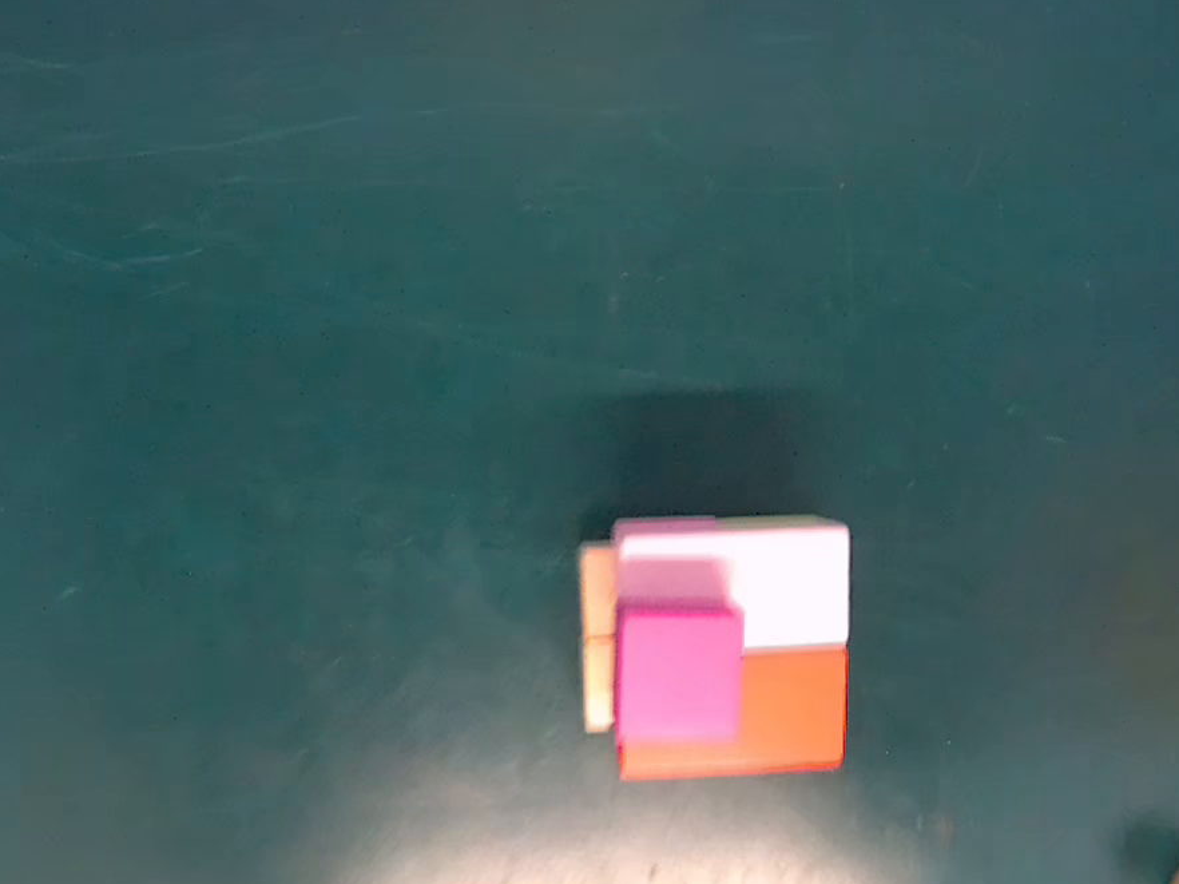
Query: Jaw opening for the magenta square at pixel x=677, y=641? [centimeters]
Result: 3.1
